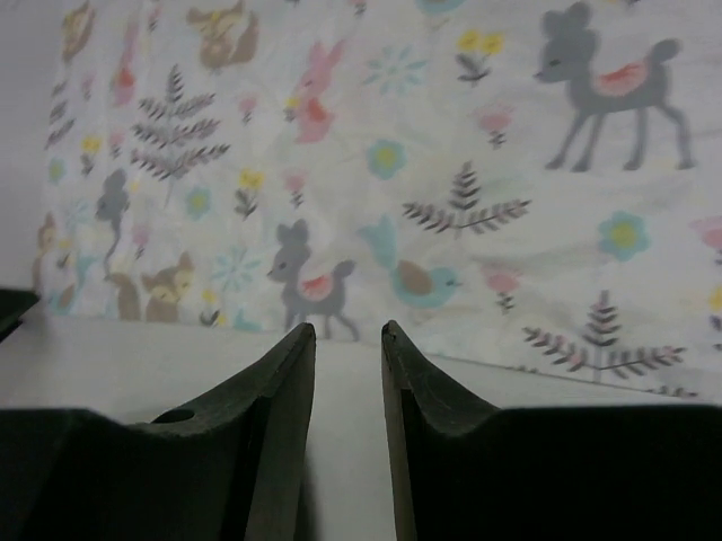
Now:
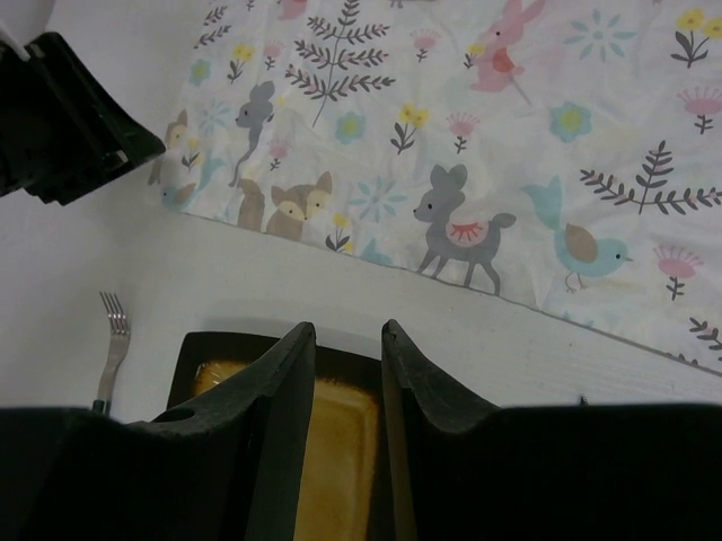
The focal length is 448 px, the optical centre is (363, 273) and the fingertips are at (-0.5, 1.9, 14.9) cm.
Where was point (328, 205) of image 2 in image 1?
[194, 283]
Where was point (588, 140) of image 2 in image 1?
[404, 173]
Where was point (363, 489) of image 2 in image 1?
out of view
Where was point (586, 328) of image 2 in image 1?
[438, 357]
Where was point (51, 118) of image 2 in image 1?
out of view
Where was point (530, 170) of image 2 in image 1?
[360, 213]
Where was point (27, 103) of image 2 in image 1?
out of view
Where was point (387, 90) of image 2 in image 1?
[223, 159]
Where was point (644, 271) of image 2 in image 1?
[475, 292]
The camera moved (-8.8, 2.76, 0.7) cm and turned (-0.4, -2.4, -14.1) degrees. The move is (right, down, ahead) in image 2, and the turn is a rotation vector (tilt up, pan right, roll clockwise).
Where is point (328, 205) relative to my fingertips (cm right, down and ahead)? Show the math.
In image 1: (194, 283)
Lens distortion: small
With the camera's turn undone = (194, 283) rotated by (0.4, 2.4, 14.1) degrees = (218, 241)
Shift in x = 218 − 328 = -110 px
Pixels from centre = 218 − 363 = -145 px
Depth = (focal length × move right − pixels from centre × move ahead) ÷ shift = (448 × (-8.8) − (-145) × 0.7) ÷ (-110) = (-3942.4 − (-101.5)) ÷ (-110) = -3840.9 ÷ (-110) = 34.9 cm
Right of the camera = (x − centre x) × depth ÷ focal length = (328 − 363) × 34.9 ÷ 448 = -2.7 cm
Down from the camera = (y − centre y) × depth ÷ focal length = (205 − 273) × 34.9 ÷ 448 = -5.3 cm
Offset = (right, down, depth) − fingertips = (-2.7, -5.3, 34.9) − (-0.5, 1.9, 14.9) = (-2.2, -7.2, 20.0) cm
Between the fingers? no
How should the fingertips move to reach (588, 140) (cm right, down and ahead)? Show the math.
In image 1: (404, 173)
Lens distortion: small
With the camera's turn undone = (404, 173) rotated by (0.4, 2.4, 14.1) degrees = (447, 185)
Shift in x = 447 − 588 = -141 px
Pixels from centre = 447 − 363 = 84 px
Depth = (focal length × move right − pixels from centre × move ahead) ÷ shift = (448 × (-8.8) − 84 × 0.7) ÷ (-141) = (-3942.4 − 58.8) ÷ (-141) = -4001.2 ÷ (-141) = 28.4 cm
Right of the camera ≈ 14.5 cm
Down from the camera ≈ -8.6 cm
Offset = (right, down, depth) − fingertips = (14.5, -8.6, 28.4) − (-0.5, 1.9, 14.9) = (15.0, -10.5, 13.5) cm
Between the fingers? no
